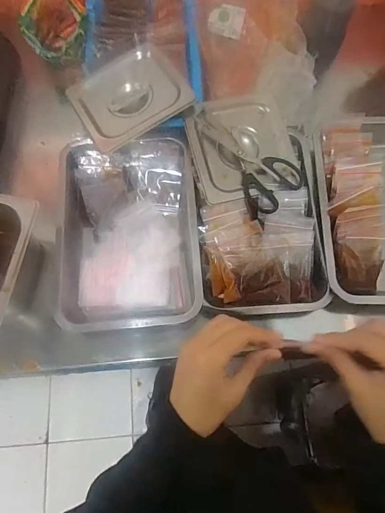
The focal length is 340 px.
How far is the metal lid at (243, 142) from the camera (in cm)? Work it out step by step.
Endpoints: (218, 100), (242, 198)
Real span ≈ 15.9 cm
Span in pixels = sqrt((242 - 218)^2 + (198 - 100)^2) = 101 px
Distance = focal length * real span / span in pixels = 340 * 15.9 / 101 = 53.5 cm
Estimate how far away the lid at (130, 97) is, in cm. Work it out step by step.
Endpoints: (82, 123), (176, 68)
Real span ≈ 17.6 cm
Span in pixels = sqrt((176 - 82)^2 + (123 - 68)^2) = 109 px
Distance = focal length * real span / span in pixels = 340 * 17.6 / 109 = 54.9 cm
